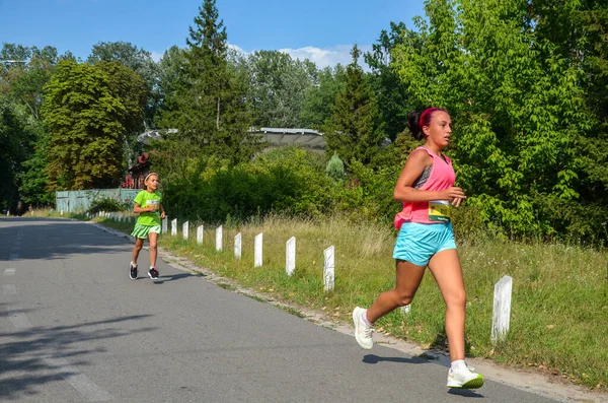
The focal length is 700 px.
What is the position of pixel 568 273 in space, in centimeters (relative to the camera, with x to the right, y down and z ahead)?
(420, 114, 1112)

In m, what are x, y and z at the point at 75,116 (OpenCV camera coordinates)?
(-20.60, -7.67, 63.25)

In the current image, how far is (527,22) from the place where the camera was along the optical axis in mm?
26609

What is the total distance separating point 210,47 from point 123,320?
48747mm

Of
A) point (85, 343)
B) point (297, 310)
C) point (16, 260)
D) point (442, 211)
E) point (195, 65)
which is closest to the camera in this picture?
point (442, 211)

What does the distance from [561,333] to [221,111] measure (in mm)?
47453

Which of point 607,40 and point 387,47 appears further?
point 387,47

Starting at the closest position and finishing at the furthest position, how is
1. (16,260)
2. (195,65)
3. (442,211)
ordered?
(442,211) < (16,260) < (195,65)

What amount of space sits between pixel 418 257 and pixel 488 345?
199cm

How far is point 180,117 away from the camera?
2085 inches

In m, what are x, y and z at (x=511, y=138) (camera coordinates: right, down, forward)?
(6.62, -2.01, 22.41)

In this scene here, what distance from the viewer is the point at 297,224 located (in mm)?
20266

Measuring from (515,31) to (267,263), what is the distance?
41.0 feet

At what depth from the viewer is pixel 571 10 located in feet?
77.4

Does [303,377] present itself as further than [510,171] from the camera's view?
No

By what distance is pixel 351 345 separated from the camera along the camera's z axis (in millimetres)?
6824

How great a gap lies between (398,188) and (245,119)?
47297 mm

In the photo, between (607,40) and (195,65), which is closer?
(607,40)

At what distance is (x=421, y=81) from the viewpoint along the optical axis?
24891 millimetres

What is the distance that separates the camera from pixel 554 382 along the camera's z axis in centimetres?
563

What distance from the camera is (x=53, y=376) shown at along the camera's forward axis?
17.4 ft

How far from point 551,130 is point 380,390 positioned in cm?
1794

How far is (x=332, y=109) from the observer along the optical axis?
57812 millimetres
